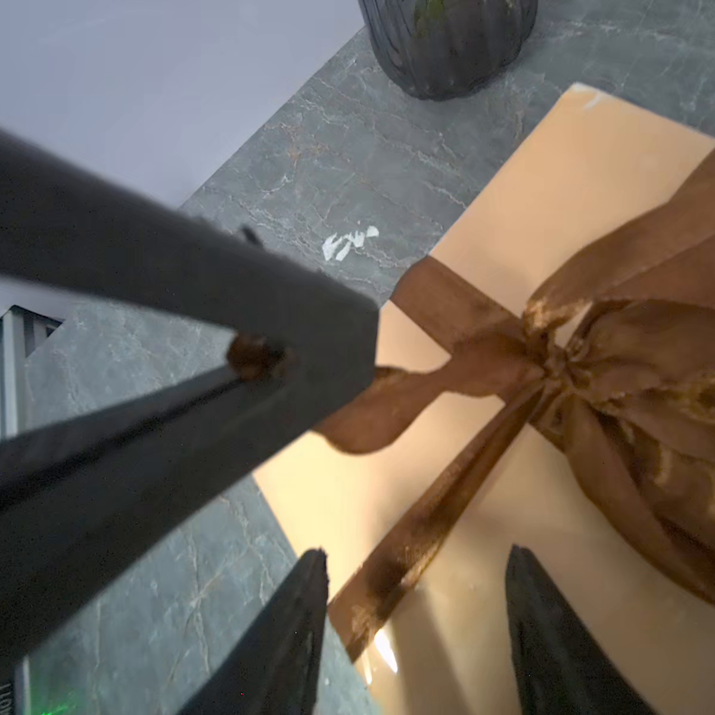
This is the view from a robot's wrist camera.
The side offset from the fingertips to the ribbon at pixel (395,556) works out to 0.5 cm to the left.
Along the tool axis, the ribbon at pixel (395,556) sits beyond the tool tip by 0.8 cm.
